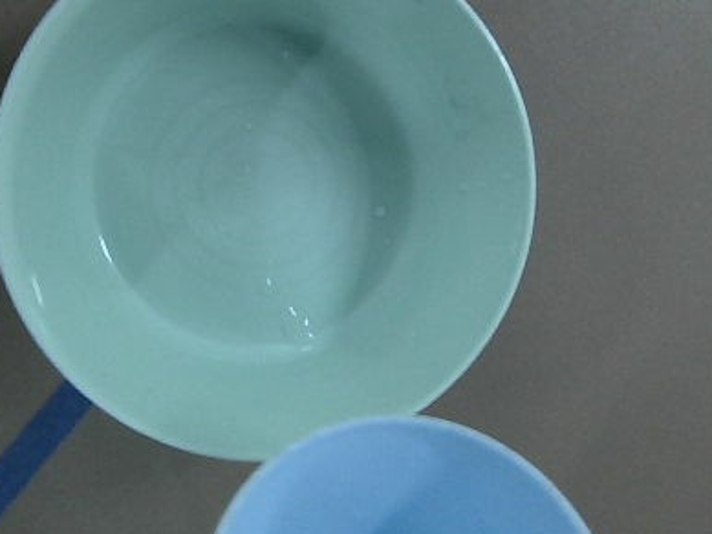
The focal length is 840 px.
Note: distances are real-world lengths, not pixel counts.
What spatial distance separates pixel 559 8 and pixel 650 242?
0.074m

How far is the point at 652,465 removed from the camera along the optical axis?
26.0 centimetres

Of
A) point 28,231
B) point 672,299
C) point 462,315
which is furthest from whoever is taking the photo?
point 672,299

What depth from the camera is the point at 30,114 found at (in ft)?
0.580

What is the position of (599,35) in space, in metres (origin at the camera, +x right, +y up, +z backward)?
(0.070, 0.067, -0.243)

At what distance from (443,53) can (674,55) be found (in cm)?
8.8

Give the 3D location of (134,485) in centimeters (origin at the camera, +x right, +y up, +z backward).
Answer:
(-5.9, -5.9, -22.8)

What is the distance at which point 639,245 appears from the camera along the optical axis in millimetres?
252

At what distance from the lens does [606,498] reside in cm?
25.8

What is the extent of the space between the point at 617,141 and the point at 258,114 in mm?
105

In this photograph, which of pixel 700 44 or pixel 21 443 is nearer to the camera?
pixel 21 443

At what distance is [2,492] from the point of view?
0.725 ft

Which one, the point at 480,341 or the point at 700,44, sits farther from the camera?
the point at 700,44

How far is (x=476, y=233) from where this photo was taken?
0.208m

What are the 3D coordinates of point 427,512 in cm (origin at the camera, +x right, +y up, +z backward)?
(1.2, -4.1, -14.5)

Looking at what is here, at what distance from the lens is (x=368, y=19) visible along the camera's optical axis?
8.02 inches

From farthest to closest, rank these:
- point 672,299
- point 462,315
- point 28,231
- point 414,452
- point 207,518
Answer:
point 672,299 > point 207,518 > point 462,315 > point 28,231 > point 414,452

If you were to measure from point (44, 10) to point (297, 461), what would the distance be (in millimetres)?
142

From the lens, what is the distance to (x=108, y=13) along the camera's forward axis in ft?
0.602

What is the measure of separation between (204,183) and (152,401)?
0.197 ft

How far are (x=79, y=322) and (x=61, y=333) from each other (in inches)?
0.49

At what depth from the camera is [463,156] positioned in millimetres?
211

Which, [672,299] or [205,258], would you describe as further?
[672,299]
